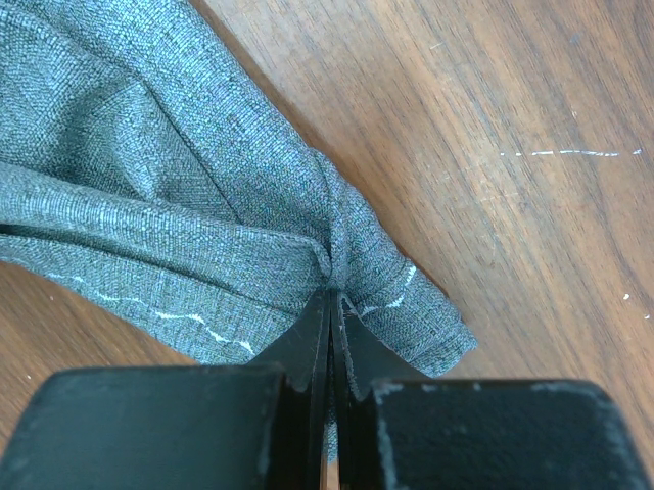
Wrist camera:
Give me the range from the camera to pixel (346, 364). About 0.082 m
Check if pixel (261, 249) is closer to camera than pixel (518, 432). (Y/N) N
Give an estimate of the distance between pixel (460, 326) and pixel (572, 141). About 0.074 m
